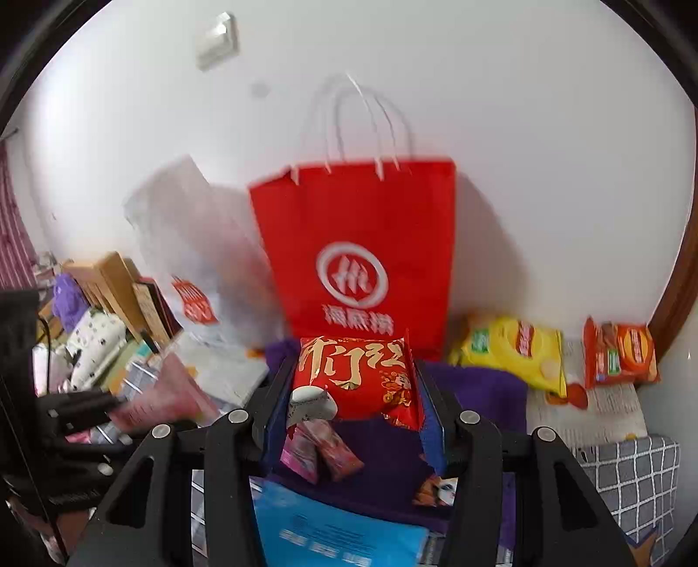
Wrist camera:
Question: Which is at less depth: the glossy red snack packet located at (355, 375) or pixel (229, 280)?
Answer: The glossy red snack packet located at (355, 375)

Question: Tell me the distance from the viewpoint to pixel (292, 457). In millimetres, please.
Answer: About 243 millimetres

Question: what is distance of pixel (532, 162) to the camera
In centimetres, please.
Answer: About 25.2 centimetres

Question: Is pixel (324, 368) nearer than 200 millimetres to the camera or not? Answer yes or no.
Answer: Yes

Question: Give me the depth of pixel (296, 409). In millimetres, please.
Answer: About 96 millimetres

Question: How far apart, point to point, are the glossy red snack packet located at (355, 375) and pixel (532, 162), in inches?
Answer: About 13.1 inches

